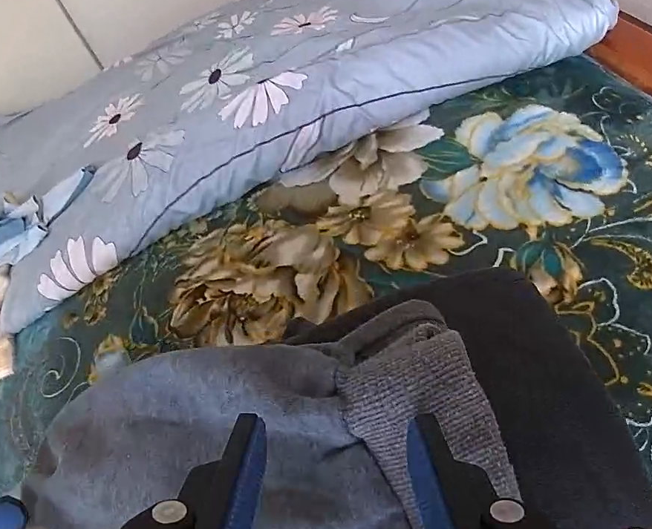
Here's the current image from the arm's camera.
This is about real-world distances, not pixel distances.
Point (209, 507) is how far from point (543, 332)? 7.4 inches
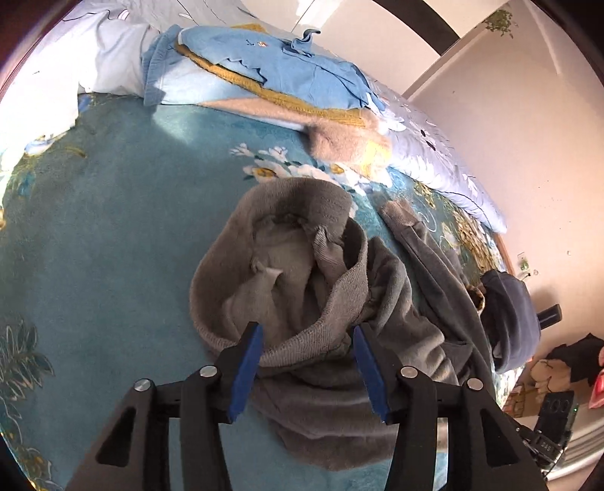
Point (118, 284) is how far from point (232, 261)? 4.1 inches
